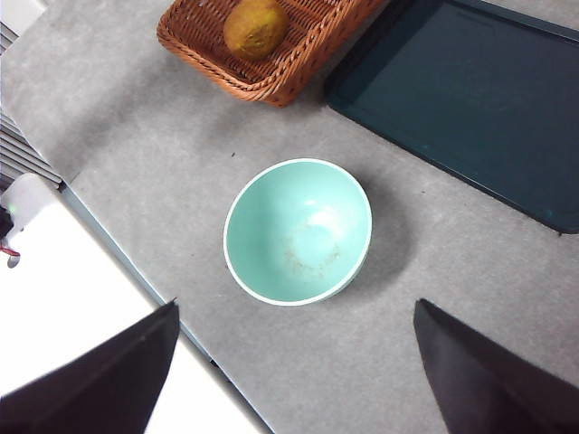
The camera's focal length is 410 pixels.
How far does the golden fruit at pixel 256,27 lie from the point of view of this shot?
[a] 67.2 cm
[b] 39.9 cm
b
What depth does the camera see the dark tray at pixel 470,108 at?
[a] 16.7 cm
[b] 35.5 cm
b
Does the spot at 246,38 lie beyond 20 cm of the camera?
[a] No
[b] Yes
b
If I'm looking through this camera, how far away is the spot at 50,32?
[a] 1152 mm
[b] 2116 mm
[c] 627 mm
c
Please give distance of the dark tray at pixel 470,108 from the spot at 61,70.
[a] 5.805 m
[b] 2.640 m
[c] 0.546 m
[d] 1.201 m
c
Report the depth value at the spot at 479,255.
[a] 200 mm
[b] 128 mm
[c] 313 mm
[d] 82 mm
c
